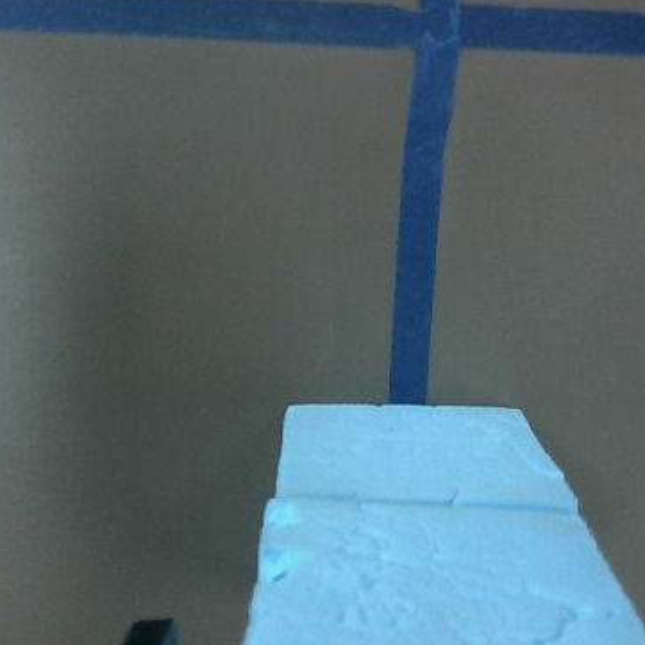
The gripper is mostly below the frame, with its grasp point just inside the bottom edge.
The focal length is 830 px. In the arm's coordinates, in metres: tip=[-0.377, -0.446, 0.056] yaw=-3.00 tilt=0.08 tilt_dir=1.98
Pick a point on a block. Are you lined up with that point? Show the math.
Block: at (424, 454)
Going straight down, the gripper lands at: (402, 506)
Offset right in the picture ~ 0.003 m
Offset up in the picture ~ 0.027 m
Picture right, in the arm's axes = (cos(yaw), sin(yaw)) = (cos(-3.00), sin(-3.00)) = (-0.990, -0.141)
Picture up, in the arm's axes = (-sin(yaw), cos(yaw)) = (0.141, -0.990)
Move = offset right * picture right + offset up * picture up = 0.003 * (-0.990, -0.141) + 0.027 * (0.141, -0.990) = (0.001, -0.027) m
New position = tip + move = (-0.377, -0.446) + (0.001, -0.027) = (-0.376, -0.473) m
Length of the move = sqrt(0.001**2 + (-0.027)**2) = 0.027 m
Lined up (within 0.02 m)? 0.027 >= 0.02, so no
